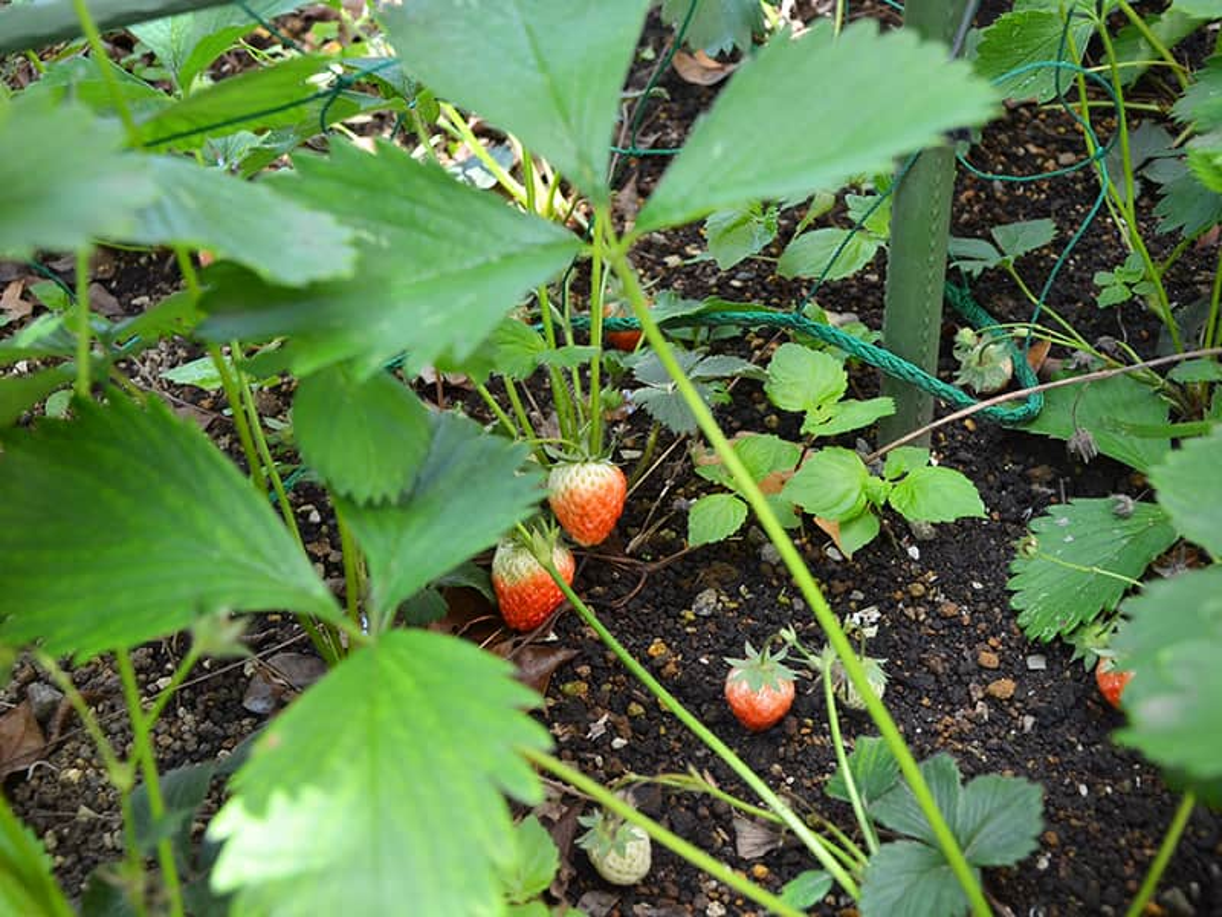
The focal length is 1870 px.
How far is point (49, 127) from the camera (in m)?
0.443
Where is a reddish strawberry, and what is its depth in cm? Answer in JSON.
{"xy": [527, 584], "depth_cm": 62.9}
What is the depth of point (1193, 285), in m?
0.730
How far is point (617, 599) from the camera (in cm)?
65.8
